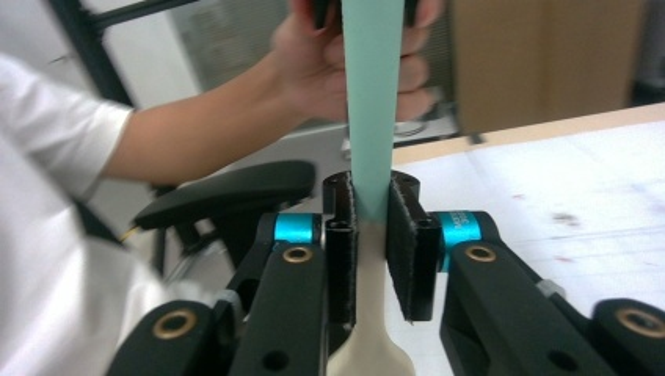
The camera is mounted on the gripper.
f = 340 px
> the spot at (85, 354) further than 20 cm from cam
yep
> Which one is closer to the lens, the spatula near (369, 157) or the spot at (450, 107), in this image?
spatula near (369, 157)
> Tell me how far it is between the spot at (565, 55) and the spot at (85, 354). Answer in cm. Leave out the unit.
201.0
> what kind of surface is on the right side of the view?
a white-covered tabletop with marks
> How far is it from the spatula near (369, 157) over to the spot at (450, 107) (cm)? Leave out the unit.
241.8
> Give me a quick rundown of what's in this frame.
A black gripper with shiny blue bands has its jaws closed on a long utensil with a pale green handle and a cream-colored lower end. A person in a white top is on the left, with a hand near the top of the handle. Behind are a black chair armrest, a white-covered table with some marks on it, and a brown panel or box.
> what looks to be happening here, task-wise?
It looks like a utensil is being passed between a person's hand and the gripper.
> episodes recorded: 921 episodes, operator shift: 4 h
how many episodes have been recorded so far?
921 episodes
